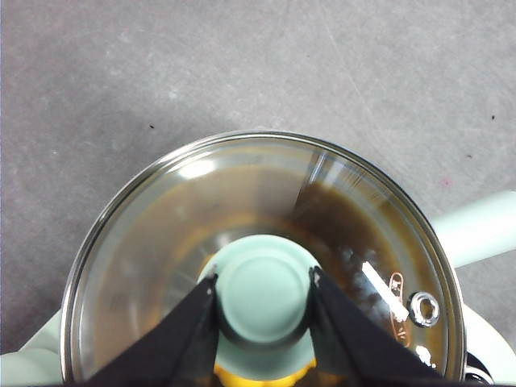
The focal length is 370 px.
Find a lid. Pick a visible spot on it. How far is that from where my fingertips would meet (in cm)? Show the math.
Where the fingertips would meet: at (267, 281), depth ≈ 12.3 cm
Lid: at (230, 187), depth ≈ 16.5 cm
Ahead = object depth - fingertip depth = 16.5 - 12.3 = 4.2 cm
Right of the fingertips ≈ -1.6 cm
Down from the fingertips ≈ -3.3 cm
Total distance = sqrt(ahead^2 + right^2 + down^2) = sqrt(4.2^2 + (-1.6)^2 + (-3.3)^2) = 5.6 cm
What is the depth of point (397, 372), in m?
0.07
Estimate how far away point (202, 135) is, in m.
0.34
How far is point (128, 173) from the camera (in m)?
0.32
